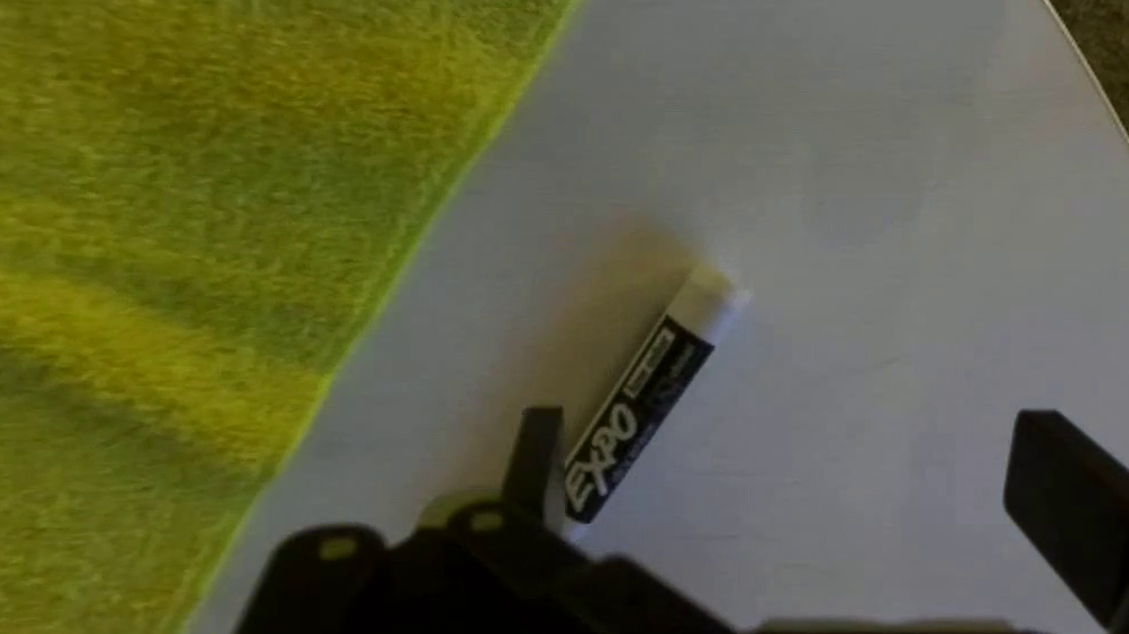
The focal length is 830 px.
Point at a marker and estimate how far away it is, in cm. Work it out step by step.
Position in the image: (647, 396)
Opposite edges: (619, 378), (669, 413)
Span in pixels = sqrt((669 - 619)^2 + (413 - 378)^2) = 61 px
Real span: about 1.8 cm
Depth = focal length * real span / span in pixels = 830 * 1.8 / 61 = 24.5 cm
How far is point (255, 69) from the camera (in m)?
0.19
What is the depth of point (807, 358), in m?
0.26
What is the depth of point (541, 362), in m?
0.24
